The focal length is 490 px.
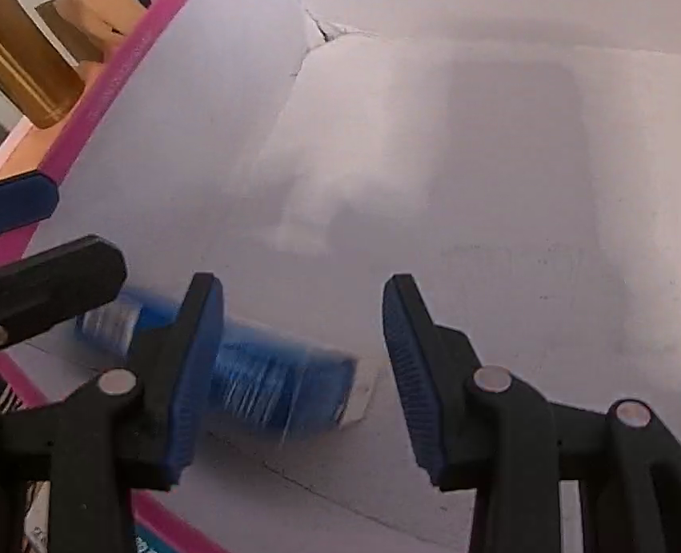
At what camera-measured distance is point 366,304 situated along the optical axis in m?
0.208

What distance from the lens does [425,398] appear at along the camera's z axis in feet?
0.282

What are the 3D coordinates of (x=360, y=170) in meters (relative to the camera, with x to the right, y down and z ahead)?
(0.010, -0.051, 0.235)

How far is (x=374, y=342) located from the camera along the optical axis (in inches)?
7.93

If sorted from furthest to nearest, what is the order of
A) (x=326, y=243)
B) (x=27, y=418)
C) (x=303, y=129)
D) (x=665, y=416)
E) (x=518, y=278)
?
(x=303, y=129)
(x=326, y=243)
(x=518, y=278)
(x=665, y=416)
(x=27, y=418)

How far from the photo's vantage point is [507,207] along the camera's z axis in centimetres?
19.9

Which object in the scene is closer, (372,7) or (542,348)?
(542,348)

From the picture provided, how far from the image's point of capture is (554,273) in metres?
0.182

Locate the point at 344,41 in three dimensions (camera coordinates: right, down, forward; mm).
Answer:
(4, -139, 270)

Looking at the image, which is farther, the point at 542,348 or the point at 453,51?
the point at 453,51

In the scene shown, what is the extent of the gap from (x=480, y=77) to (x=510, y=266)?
10.3cm

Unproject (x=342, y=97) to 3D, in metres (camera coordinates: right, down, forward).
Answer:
(0.002, -0.097, 0.256)

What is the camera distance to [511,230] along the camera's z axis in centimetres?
19.5

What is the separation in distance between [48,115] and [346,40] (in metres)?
0.305

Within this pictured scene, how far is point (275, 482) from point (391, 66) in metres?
0.216

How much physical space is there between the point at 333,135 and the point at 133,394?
199 mm

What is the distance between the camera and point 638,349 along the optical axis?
158mm

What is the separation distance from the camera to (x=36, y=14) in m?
0.476

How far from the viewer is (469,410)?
0.262 feet

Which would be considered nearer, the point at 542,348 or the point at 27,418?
the point at 27,418

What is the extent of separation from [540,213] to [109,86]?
18.6 cm

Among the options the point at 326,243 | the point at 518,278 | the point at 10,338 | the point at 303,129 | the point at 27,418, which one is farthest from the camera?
the point at 303,129

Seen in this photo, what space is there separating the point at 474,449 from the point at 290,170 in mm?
201
